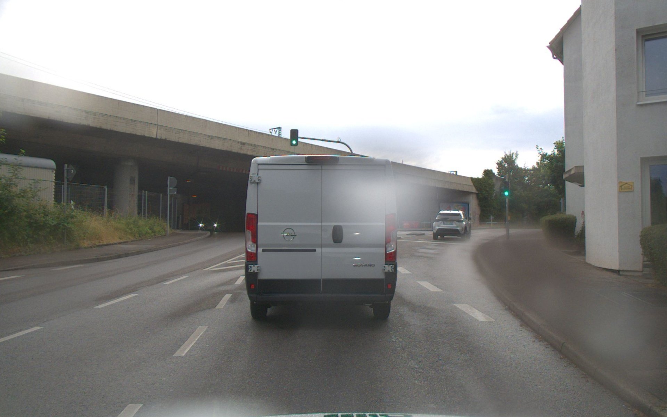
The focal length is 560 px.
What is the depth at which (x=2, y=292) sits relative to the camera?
35.7 feet

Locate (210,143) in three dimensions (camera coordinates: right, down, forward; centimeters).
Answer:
(-870, -398, 3804)

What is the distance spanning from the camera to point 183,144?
3768cm

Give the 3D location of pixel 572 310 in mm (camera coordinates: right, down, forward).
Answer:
(3356, 1445, 8058)

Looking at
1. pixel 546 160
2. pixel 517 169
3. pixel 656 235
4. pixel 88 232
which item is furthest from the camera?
pixel 517 169

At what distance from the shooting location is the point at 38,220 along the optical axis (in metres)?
18.8

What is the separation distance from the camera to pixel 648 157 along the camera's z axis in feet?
40.9

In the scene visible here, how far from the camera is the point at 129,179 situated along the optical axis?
122ft

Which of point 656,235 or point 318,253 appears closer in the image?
point 318,253

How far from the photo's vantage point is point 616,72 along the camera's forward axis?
1277 centimetres

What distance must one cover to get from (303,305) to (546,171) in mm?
30130

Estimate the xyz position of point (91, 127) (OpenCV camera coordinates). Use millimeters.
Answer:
(-13814, -4154, 31317)

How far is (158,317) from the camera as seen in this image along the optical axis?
8009mm

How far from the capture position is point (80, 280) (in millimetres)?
12487

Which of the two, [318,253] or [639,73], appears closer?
[318,253]

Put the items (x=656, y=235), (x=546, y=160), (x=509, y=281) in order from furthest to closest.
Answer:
(x=546, y=160) > (x=509, y=281) > (x=656, y=235)

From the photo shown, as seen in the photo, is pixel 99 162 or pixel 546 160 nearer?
pixel 546 160

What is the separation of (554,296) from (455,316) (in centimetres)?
226

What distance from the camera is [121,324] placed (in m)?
7.70

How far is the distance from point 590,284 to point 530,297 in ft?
6.46

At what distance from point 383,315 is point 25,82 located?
2794 cm

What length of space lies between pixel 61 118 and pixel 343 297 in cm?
2781

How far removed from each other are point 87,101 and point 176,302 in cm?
2541
